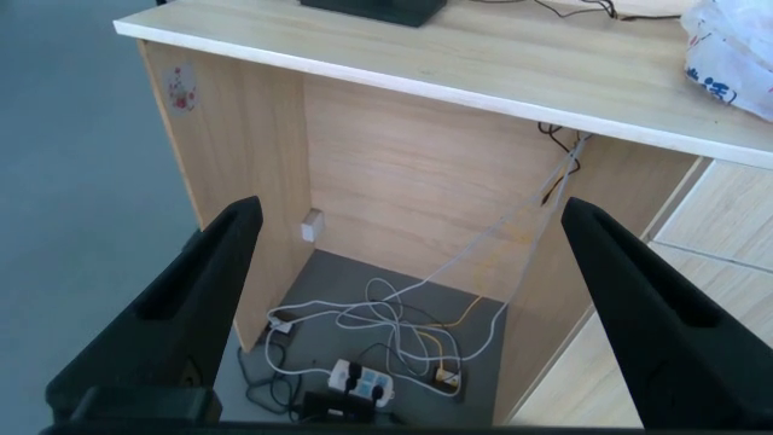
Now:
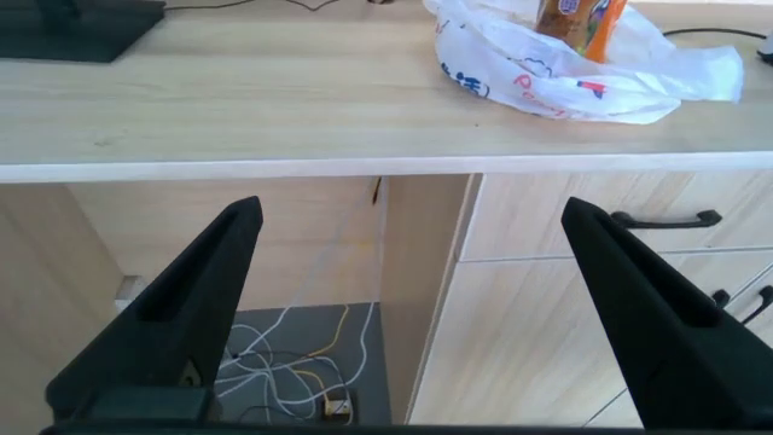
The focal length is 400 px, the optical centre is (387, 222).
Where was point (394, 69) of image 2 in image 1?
[637, 70]
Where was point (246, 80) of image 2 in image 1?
[516, 55]
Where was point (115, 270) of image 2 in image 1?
[308, 200]
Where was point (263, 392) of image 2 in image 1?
[389, 337]
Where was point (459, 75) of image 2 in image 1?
[708, 80]
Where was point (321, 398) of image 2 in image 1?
[436, 362]
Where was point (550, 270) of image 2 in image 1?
[743, 278]
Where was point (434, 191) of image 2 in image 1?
[638, 183]
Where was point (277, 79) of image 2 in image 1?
[540, 59]
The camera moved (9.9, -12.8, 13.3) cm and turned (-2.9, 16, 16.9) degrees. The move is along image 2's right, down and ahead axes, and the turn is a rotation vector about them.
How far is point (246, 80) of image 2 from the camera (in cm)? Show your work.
Match in image 1: (516, 55)
Lens distortion: small
With the camera's turn undone = (516, 55) rotated by (2.9, -16, -16.9) degrees = (348, 23)
Disparity in x = 348 - 246 = 102 px
Pixels from centre = 348 - 387 = -39 px
Depth = (focal length * move right - pixels from centre * move ahead) / disparity = (400 * 9.9 - (-39) * 13.3) / 102 = (3960 - (-518.7)) / 102 = 4478.7 / 102 = 43.9 cm
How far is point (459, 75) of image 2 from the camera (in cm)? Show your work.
Match in image 1: (708, 80)
Lens distortion: small
With the camera's turn undone = (708, 80) rotated by (2.9, -16, -16.9) degrees = (513, 17)
Disparity in y = 17 - 75 = -58 px
Pixels from centre = 17 - 222 = -205 px
Depth = (focal length * move down - pixels from centre * move ahead) / disparity = (400 * (-12.8) - (-205) * 13.3) / (-58) = (-5120 - (-2726.5)) / (-58) = -2393.5 / (-58) = 41.3 cm
